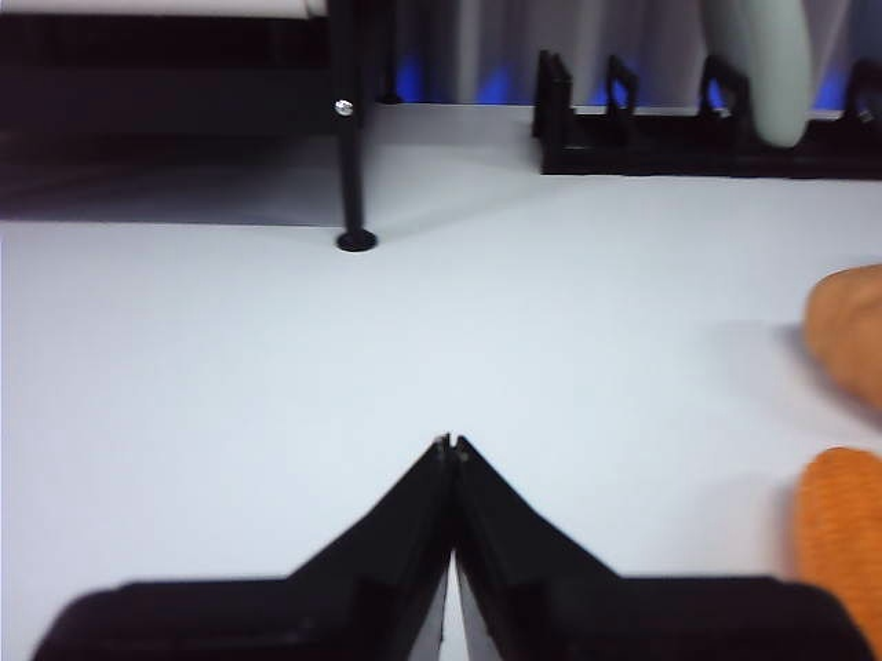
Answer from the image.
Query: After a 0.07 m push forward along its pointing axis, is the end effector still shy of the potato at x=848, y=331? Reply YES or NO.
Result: YES
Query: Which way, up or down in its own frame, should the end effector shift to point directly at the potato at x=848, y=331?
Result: down
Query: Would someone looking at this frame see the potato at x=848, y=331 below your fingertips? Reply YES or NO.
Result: NO
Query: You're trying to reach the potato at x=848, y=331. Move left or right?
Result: right
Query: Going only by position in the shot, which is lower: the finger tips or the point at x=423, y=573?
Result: the point at x=423, y=573
